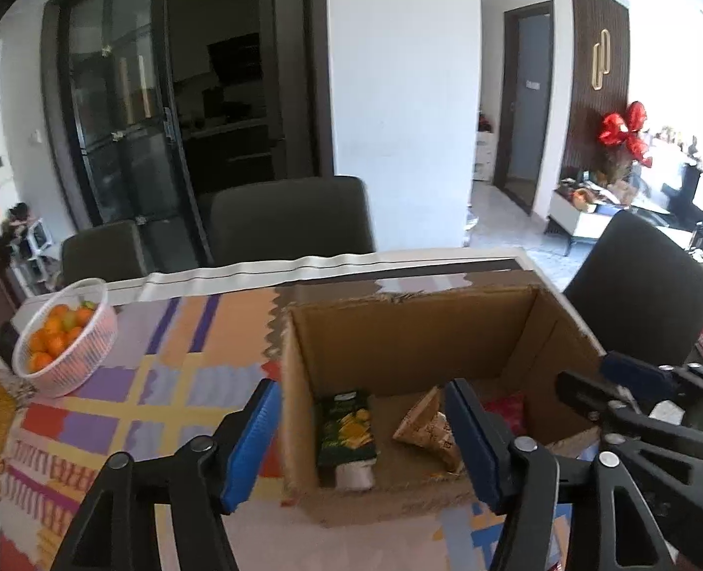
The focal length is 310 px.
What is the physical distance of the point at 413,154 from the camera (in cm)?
118.7

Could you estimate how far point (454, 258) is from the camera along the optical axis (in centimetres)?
56.7

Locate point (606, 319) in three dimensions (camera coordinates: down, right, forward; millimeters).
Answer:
(71, 628, 563)

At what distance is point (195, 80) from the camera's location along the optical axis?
2551 mm

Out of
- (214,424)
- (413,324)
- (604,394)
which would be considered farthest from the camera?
(214,424)

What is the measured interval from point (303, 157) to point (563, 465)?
4.807 feet

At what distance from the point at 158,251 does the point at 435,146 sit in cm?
157.4

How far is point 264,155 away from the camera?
2.932 m

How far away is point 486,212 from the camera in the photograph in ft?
8.348

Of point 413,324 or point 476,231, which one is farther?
point 476,231

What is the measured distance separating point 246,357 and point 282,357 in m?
0.224

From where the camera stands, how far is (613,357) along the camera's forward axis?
0.434 feet

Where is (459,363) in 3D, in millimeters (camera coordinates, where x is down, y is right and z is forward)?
(81, 112, 300)

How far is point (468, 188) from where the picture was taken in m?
1.286

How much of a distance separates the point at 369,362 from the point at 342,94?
1100 millimetres

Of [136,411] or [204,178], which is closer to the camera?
[136,411]

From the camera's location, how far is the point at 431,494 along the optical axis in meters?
0.143

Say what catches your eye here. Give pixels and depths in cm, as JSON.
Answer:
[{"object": "worktop", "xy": [176, 366], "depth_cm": 37.8}, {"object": "dark green snack packet", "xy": [344, 428], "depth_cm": 26.5}, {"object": "open cardboard box", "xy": [417, 346], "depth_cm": 27.5}, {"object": "tan paper-wrapped snack", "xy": [424, 428], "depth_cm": 26.5}]
